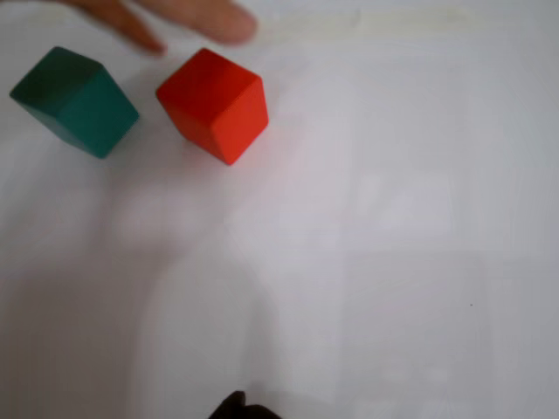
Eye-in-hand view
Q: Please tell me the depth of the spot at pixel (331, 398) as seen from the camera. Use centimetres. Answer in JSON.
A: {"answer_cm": 13.0}
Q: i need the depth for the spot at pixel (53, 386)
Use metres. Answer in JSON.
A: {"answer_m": 0.148}
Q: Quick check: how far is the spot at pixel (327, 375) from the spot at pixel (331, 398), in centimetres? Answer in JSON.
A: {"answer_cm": 0.9}
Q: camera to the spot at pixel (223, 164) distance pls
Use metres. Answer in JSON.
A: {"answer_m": 0.178}
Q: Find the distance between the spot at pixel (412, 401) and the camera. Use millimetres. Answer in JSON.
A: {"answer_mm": 123}
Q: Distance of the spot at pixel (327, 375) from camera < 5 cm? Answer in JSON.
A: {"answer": false}
